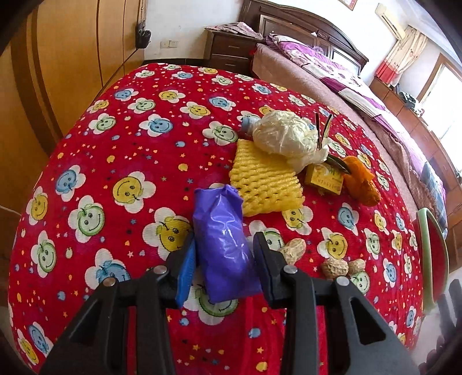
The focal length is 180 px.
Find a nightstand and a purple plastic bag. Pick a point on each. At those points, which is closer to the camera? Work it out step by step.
Nightstand: pixel (227, 50), depth ≈ 121.7 cm
Purple plastic bag: pixel (225, 254), depth ≈ 9.7 cm
Comparison: 9.7 < 121.7
Answer: purple plastic bag
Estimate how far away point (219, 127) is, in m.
0.20
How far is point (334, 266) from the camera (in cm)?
12.1
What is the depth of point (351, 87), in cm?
104.6
